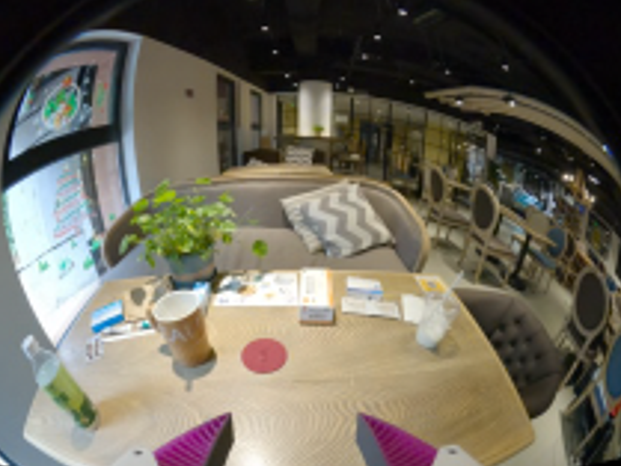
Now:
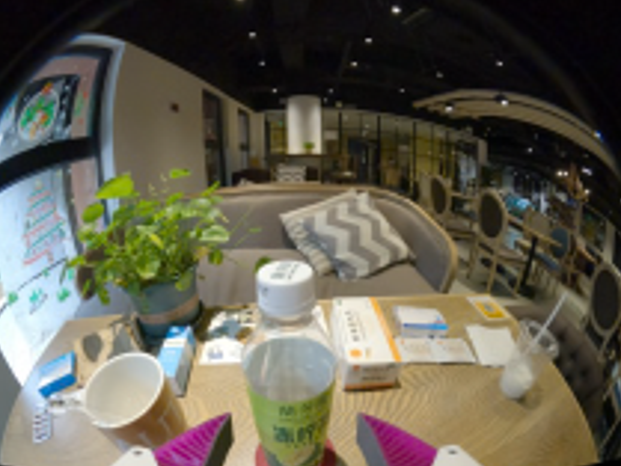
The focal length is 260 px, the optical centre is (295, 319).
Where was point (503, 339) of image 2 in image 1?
[433, 308]
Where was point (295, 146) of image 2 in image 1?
[305, 129]
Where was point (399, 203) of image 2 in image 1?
[387, 194]
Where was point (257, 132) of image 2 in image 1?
[269, 112]
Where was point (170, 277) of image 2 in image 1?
[198, 251]
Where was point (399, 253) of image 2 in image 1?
[381, 238]
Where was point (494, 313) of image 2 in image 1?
[436, 289]
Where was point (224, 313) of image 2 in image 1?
[230, 275]
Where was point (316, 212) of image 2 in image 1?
[311, 199]
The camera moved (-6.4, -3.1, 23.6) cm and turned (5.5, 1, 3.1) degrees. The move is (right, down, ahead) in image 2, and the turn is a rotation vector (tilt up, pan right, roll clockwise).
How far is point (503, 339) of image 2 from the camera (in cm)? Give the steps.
Match in image 1: (433, 308)
Lens distortion: too large to triangulate
Estimated depth ≈ 39.8 cm
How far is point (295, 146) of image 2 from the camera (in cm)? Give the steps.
Match in image 1: (305, 129)
Lens distortion: too large to triangulate
Estimated depth ≈ 413.4 cm
